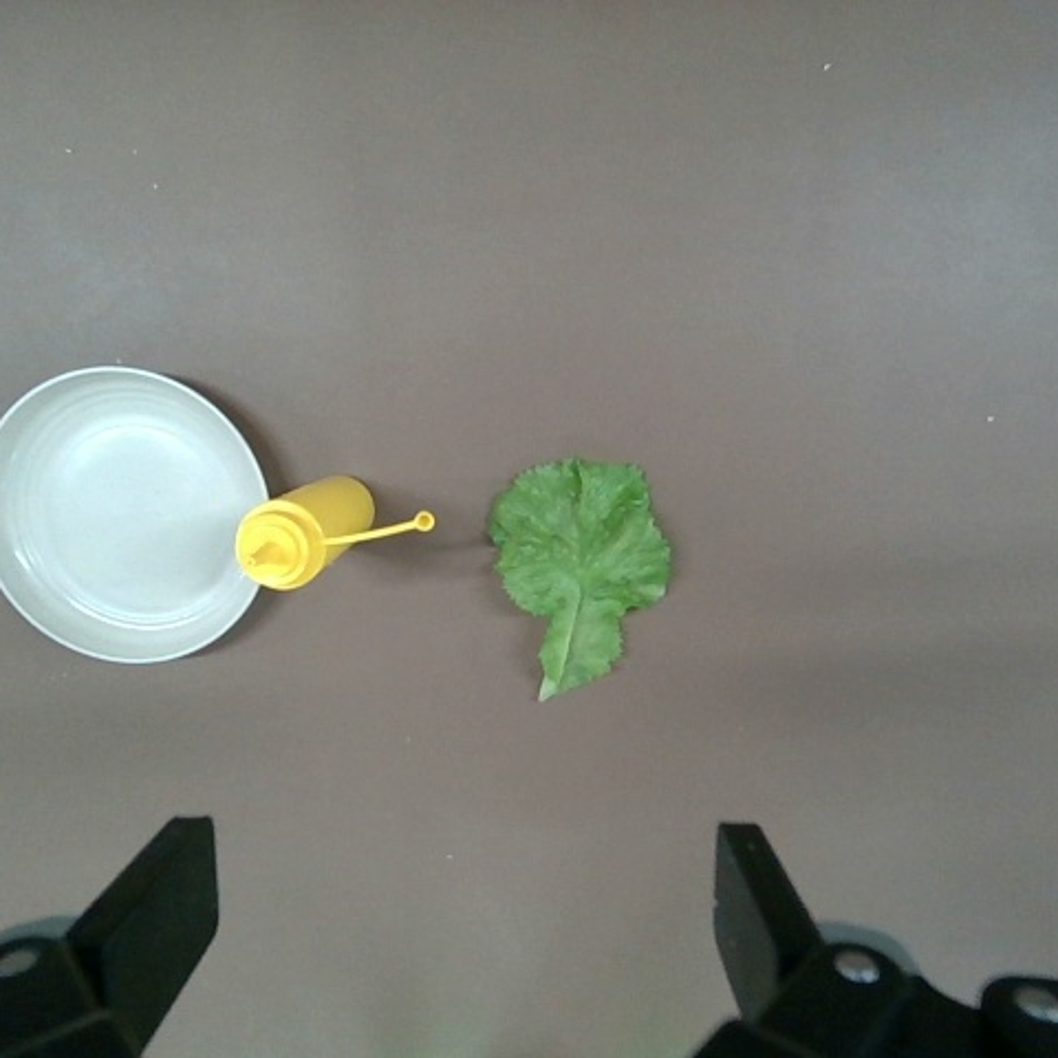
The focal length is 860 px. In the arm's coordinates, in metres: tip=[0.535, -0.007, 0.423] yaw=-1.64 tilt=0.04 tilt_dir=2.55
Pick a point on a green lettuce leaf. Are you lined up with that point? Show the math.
Green lettuce leaf: at (585, 556)
Spot straight below the gripper: (520, 529)
Offset right in the image ≈ 0.043 m
Offset up in the image ≈ -0.018 m
Image right, in the arm's axes = (cos(yaw), sin(yaw)) = (cos(-1.64), sin(-1.64)) = (-0.069, -0.998)
Image up, in the arm's axes = (-sin(yaw), cos(yaw)) = (0.998, -0.069)
Move = offset right × image right + offset up × image up = 0.043 × (-0.069, -0.998) + (-0.018) × (0.998, -0.069) = (-0.021, -0.042) m
Target = tip + move = (0.535, -0.007) + (-0.021, -0.042) = (0.514, -0.049) m
Length of the move = √((-0.021)² + (-0.042)²) = 0.047 m
Lined up (within 0.02 m)? 0.047 ≥ 0.02, so no
